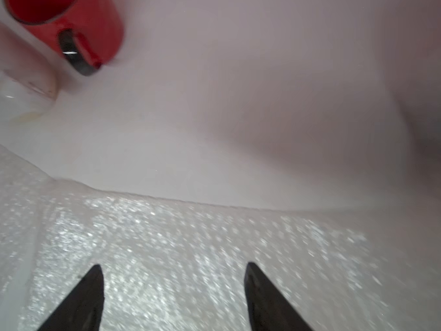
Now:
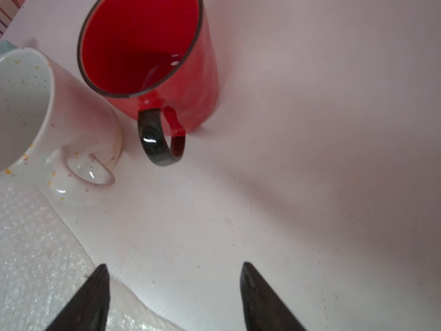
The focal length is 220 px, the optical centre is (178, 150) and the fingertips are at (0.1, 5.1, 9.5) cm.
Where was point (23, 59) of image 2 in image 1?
out of view
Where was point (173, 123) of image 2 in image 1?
[88, 50]
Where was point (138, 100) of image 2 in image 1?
[54, 25]
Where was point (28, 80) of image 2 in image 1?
out of view
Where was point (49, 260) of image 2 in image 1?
[11, 185]
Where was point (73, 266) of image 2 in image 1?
[33, 182]
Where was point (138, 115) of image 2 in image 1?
[57, 40]
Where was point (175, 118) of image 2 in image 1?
[88, 45]
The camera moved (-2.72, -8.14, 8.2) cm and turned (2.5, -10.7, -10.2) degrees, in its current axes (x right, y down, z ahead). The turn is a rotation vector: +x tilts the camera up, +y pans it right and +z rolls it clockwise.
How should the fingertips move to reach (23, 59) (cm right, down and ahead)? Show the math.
Same point in image 1: out of view, so can't triangulate
Estimated depth ≈ 16.7 cm
Right of the camera ≈ -11.8 cm
Down from the camera ≈ -6.5 cm
Offset = (right, down, depth) − fingertips = (-11.8, -6.5, 16.7) − (0.1, 5.1, 9.5) = (-11.9, -11.6, 7.2) cm
Would the fingertips close on that exact spot? no
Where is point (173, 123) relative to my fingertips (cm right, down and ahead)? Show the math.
Same point in image 1: (88, 50)
Lens distortion: small, but non-square pixels can throw off triangulation
Estimated depth ≈ 15.3 cm
Right of the camera = (x − centre x) × depth / focal length = (173 − 178) × 15.3 / 220 = -0.3 cm
Down from the camera = (y − centre y) × depth / focal length = (123 − 150) × 15.3 / 220 = -1.9 cm
Offset = (right, down, depth) − fingertips = (-0.3, -1.9, 15.3) − (0.1, 5.1, 9.5) = (-0.4, -7.0, 5.8) cm
Would the fingertips close on that exact spot? no
